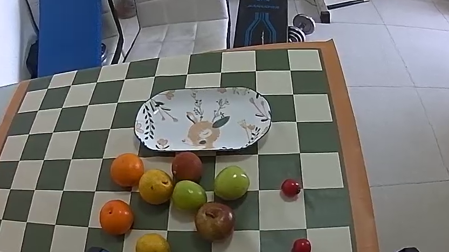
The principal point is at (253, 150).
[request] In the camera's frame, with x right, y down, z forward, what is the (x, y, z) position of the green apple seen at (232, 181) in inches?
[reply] (-1.2, 1.8, 21.7)
